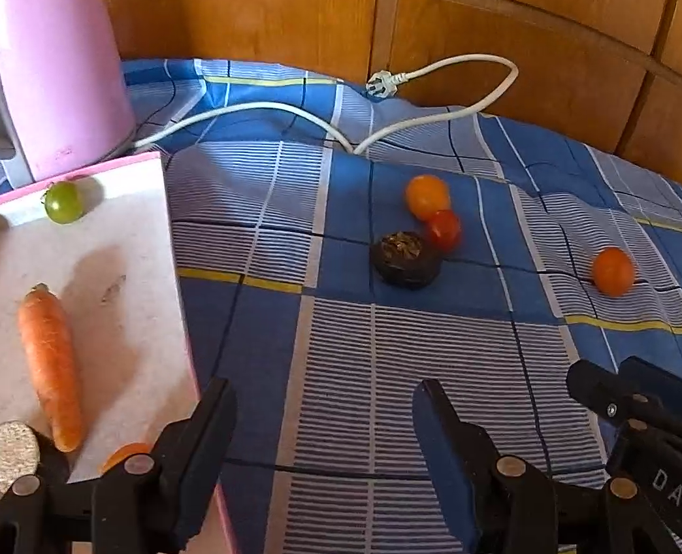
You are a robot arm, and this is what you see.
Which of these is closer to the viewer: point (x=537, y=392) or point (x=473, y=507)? point (x=473, y=507)
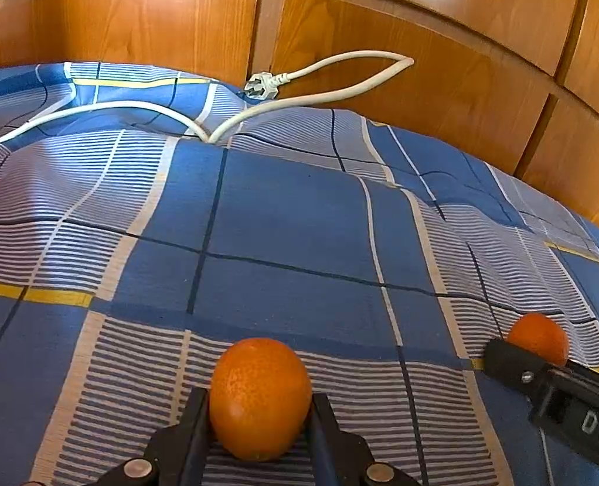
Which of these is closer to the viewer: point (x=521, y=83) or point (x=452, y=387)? point (x=452, y=387)
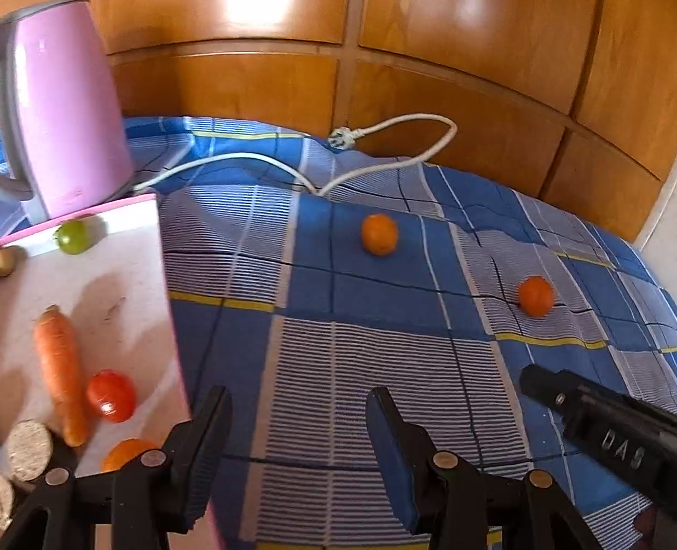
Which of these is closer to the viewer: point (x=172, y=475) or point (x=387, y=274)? point (x=172, y=475)
